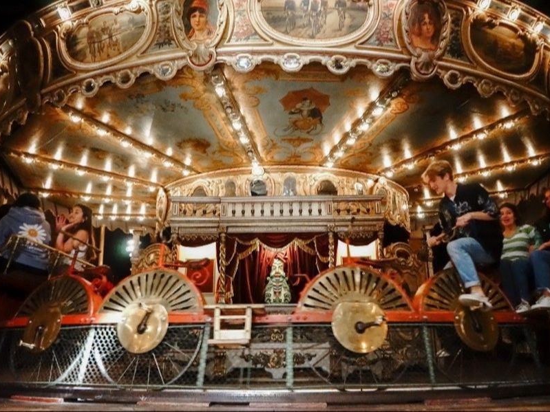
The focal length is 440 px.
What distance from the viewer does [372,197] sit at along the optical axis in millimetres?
10359

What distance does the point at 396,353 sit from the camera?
4550mm

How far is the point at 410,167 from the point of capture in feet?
35.8

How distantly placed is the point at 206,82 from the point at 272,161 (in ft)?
12.6

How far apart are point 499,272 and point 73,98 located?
7202 mm

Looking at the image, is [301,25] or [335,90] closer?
[301,25]

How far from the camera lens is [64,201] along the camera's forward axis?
12050 millimetres

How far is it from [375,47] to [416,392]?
491cm

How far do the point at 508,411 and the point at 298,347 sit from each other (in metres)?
1.74

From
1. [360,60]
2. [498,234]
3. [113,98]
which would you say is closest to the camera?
[498,234]

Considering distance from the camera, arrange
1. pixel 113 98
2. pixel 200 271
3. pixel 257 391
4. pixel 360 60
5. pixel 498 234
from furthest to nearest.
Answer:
pixel 200 271 → pixel 113 98 → pixel 360 60 → pixel 498 234 → pixel 257 391

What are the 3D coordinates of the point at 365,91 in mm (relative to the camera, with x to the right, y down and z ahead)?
(1605, -2045, 7778)

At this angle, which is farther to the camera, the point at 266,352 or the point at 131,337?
the point at 266,352

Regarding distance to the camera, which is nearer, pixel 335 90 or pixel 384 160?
pixel 335 90

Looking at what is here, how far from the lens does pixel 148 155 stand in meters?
10.4

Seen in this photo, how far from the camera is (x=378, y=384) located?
12.7 feet

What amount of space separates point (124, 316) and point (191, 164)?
7095 millimetres

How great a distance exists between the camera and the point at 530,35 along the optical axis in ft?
21.3

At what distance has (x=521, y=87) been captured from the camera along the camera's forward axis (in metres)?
6.96

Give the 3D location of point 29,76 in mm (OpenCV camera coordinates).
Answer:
(-3890, -2066, 6981)

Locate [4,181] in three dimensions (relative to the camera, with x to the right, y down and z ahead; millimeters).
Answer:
(-5786, -516, 9409)

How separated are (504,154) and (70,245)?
905 cm

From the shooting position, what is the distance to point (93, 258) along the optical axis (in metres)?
6.73
